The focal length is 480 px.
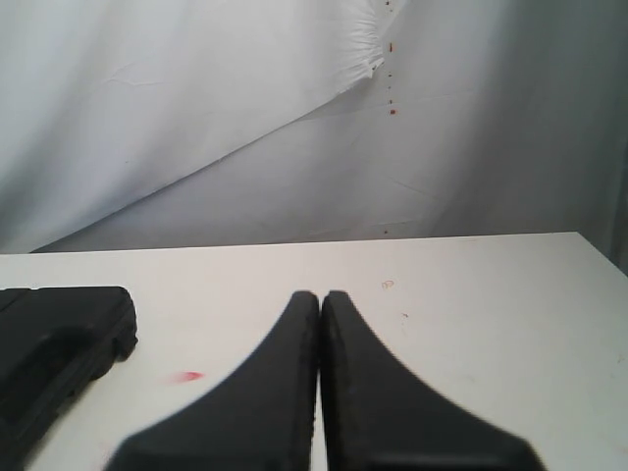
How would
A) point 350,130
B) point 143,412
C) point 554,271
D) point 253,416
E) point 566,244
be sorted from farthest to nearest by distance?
point 350,130, point 566,244, point 554,271, point 143,412, point 253,416

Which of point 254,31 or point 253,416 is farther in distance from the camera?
point 254,31

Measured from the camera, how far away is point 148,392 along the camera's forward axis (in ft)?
1.450

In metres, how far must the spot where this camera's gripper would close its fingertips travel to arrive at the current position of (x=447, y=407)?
0.056

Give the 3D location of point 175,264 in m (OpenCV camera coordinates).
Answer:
(-0.195, 0.069, 0.686)

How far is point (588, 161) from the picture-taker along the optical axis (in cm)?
93.4

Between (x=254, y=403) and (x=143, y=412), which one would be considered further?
(x=143, y=412)

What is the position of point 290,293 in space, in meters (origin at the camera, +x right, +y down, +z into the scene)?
(-0.027, 0.095, 0.589)

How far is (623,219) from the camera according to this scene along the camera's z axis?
945mm

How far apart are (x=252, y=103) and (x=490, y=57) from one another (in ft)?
1.446

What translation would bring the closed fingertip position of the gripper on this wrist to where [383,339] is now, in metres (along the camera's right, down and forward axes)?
(0.070, 0.092, 0.373)

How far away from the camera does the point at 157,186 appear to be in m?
0.997

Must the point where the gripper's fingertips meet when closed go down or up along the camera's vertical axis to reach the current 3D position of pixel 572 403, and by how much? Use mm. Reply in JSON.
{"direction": "down", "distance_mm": 120}

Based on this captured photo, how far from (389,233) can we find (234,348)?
584 millimetres

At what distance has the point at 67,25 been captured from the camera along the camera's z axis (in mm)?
878

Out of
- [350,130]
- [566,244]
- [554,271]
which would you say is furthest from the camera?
[350,130]

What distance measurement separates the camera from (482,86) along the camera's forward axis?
894mm

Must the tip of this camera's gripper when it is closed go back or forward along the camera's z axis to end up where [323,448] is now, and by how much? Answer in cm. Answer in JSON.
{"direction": "forward", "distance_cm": 25.1}

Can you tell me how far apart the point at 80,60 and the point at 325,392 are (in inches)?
37.90

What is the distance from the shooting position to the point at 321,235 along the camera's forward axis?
1.026 metres

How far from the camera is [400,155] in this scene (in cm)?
95.1

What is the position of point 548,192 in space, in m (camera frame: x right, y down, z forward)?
(0.465, -0.046, 0.964)

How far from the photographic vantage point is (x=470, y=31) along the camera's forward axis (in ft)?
2.823

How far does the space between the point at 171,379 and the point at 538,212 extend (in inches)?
31.58

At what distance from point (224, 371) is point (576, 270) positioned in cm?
43.6

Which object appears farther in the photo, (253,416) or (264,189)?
(264,189)

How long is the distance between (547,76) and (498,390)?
2.183 feet
